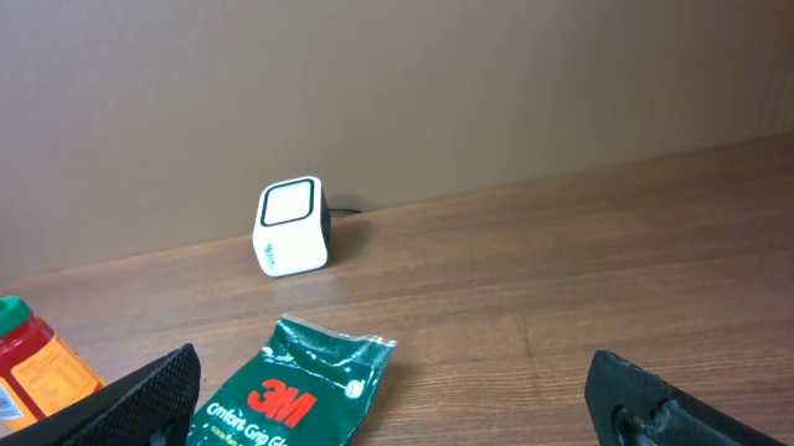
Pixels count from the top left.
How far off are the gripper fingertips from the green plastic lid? 265 mm
